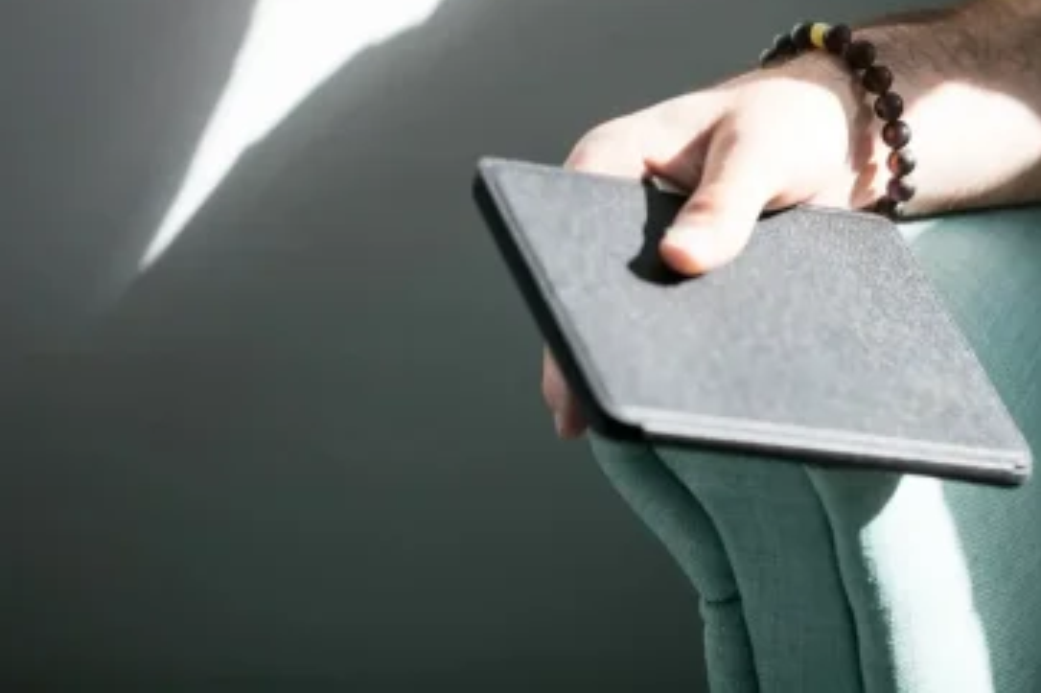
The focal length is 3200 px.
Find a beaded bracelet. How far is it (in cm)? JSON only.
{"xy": [872, 87], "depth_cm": 96.7}
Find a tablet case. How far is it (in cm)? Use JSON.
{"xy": [751, 332], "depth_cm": 83.5}
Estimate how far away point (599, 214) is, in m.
0.855
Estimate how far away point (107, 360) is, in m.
1.157
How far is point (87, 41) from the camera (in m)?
1.122
